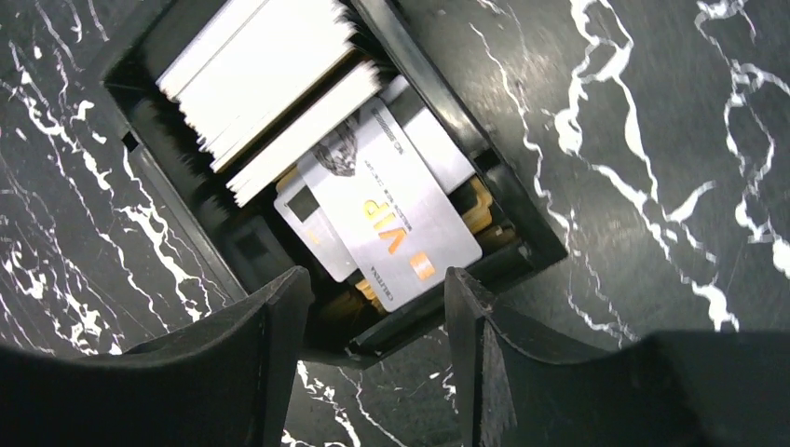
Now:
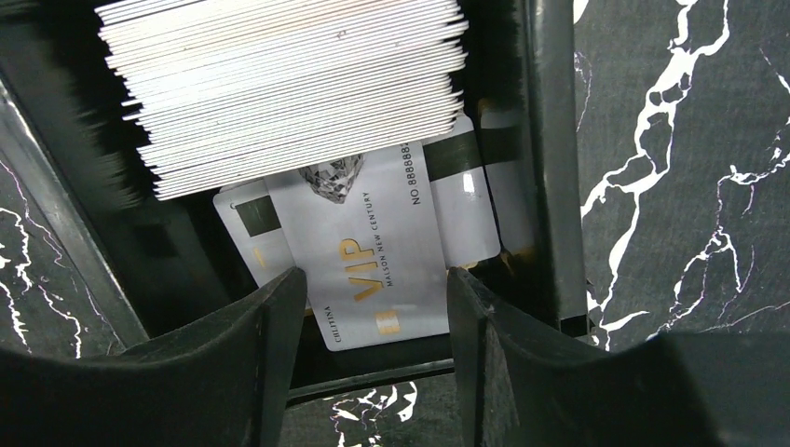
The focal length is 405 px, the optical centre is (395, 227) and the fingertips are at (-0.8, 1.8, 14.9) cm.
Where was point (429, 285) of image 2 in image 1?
[440, 218]
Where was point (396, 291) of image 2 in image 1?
[417, 233]
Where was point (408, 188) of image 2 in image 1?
[392, 144]
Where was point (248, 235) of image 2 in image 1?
[300, 222]
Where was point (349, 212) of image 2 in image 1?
[361, 180]
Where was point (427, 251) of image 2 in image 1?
[425, 190]
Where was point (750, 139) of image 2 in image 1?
out of view
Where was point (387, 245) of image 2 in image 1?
[395, 195]
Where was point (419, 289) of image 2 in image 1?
[434, 225]
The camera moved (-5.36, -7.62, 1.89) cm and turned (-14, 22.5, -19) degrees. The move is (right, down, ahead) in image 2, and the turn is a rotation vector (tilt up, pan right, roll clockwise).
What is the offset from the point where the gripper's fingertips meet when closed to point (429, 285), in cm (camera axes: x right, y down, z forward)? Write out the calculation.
In image 1: (440, 218)
Lens distortion: small
Corrected for the turn = (440, 218) rotated by (14, -22.5, 19) degrees = (297, 104)
Disparity in y = 104 − 285 = -181 px
Pixels from centre = 104 − 227 = -123 px
Depth = (focal length × move down − pixels from centre × move ahead) ÷ disparity = (405 × (-7.62) − (-123) × 1.89) ÷ (-181) = (-3086.1 − (-232.47)) ÷ (-181) = -2853.63 ÷ (-181) = 15.8 cm
Right of the camera = (x − centre x) × depth ÷ focal length = (429 − 395) × 15.8 ÷ 405 = 1.3 cm
Down from the camera = (y − centre y) × depth ÷ focal length = (285 − 227) × 15.8 ÷ 405 = 2.3 cm
From the fingertips = (right, down, depth) − fingertips = (1.3, 2.3, 15.8) − (-0.8, 1.8, 14.9) = (2.1, 0.5, 0.9) cm
Between the fingers? maybe
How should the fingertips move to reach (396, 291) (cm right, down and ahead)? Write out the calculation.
In image 1: (417, 233)
Lens distortion: small
Corrected for the turn = (417, 233) rotated by (14, -22.5, 19) degrees = (267, 110)
Disparity in y = 110 − 291 = -181 px
Pixels from centre = 110 − 227 = -117 px
Depth = (focal length × move down − pixels from centre × move ahead) ÷ disparity = (405 × (-7.62) − (-117) × 1.89) ÷ (-181) = (-3086.1 − (-221.13)) ÷ (-181) = -2864.97 ÷ (-181) = 15.8 cm
Right of the camera = (x − centre x) × depth ÷ focal length = (396 − 395) × 15.8 ÷ 405 = 0.0 cm
Down from the camera = (y − centre y) × depth ÷ focal length = (291 − 227) × 15.8 ÷ 405 = 2.5 cm
From the fingertips = (right, down, depth) − fingertips = (0.0, 2.5, 15.8) − (-0.8, 1.8, 14.9) = (0.8, 0.7, 0.9) cm
Between the fingers? maybe
